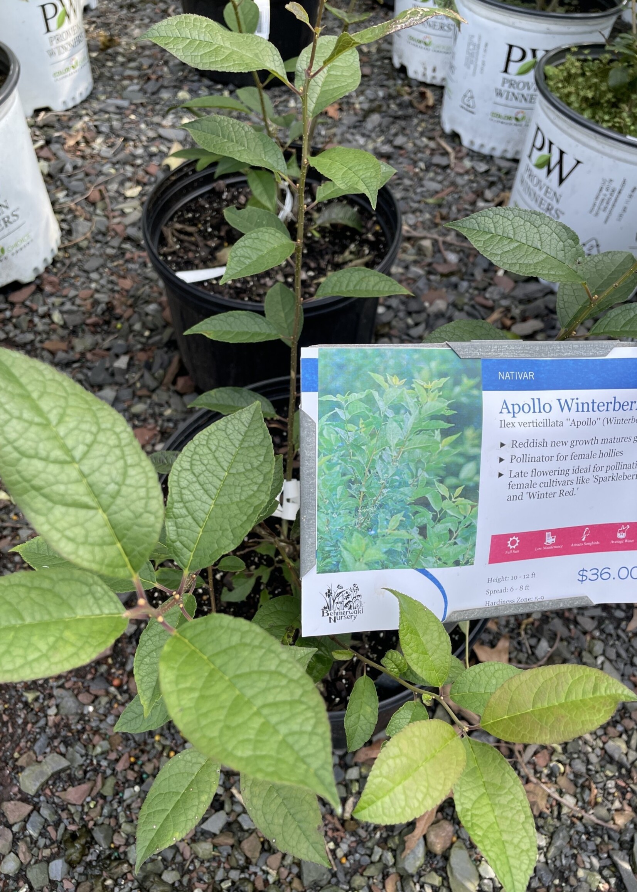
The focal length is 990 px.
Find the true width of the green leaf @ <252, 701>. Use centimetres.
5.6 cm.

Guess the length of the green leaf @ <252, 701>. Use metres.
0.096 m.

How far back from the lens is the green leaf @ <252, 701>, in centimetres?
41.9 cm.

